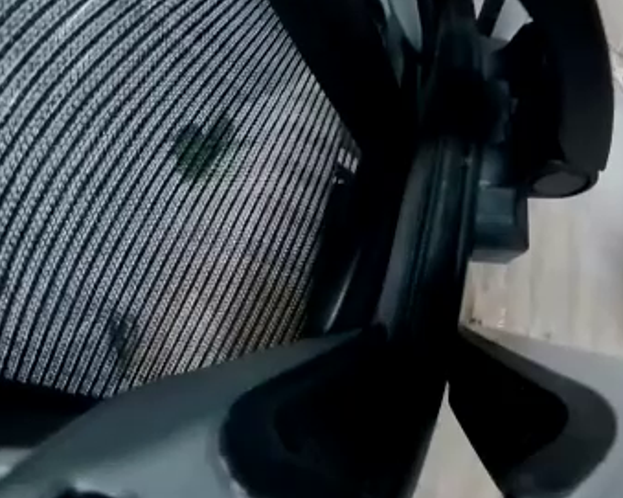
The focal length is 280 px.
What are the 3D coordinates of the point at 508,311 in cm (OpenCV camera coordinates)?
(56.8, 21.7, 69.9)

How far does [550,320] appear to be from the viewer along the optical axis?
0.602 metres

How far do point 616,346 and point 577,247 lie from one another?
1.025ft

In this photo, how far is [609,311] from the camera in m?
0.477

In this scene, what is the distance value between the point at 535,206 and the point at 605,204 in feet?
0.741

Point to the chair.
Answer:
(67,133)

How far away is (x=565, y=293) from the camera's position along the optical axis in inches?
22.83

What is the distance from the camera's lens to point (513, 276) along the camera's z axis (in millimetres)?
702

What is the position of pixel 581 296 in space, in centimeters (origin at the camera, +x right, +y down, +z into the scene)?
(72.6, 17.8, 54.2)

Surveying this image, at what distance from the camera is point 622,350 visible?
43.1cm

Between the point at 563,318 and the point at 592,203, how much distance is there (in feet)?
1.223

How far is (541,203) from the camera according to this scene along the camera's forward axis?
65.9 centimetres

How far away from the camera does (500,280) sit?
0.730 meters

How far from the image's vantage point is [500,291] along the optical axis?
0.725 meters
